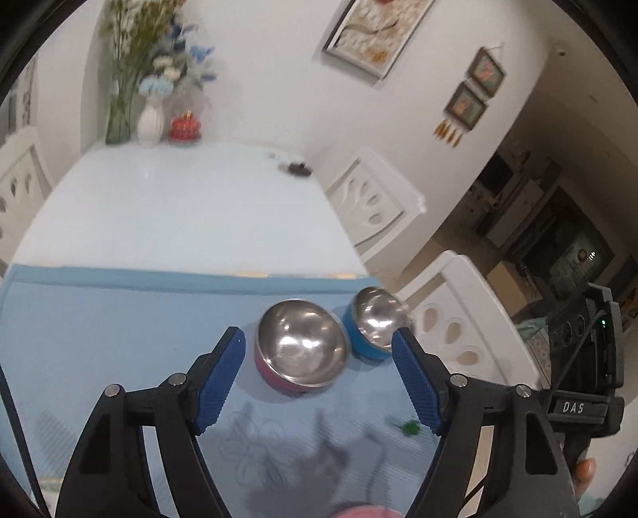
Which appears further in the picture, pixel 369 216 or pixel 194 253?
pixel 369 216

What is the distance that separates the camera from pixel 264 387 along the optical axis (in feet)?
0.890

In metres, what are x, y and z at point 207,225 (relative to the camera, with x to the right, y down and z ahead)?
(-0.205, -0.077, 0.425)

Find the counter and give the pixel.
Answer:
(191, 215)

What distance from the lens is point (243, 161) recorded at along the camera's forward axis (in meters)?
0.653

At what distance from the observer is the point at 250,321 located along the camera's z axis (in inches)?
12.79

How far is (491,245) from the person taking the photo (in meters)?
3.900

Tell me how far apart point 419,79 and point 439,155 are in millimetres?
426

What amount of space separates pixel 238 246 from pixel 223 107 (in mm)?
536

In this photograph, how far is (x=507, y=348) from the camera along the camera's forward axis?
12.87 inches

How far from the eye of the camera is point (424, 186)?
1147 millimetres

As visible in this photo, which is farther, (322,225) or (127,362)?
(322,225)

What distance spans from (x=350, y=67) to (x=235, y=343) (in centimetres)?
88.2

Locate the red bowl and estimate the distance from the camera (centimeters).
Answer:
[302, 349], 30.5 centimeters

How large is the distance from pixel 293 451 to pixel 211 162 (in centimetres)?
66.6

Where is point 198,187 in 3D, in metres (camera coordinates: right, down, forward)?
(-0.266, -0.177, 0.489)

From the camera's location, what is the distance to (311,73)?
612 millimetres

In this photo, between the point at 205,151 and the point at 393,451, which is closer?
the point at 393,451

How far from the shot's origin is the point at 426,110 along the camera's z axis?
2.629ft
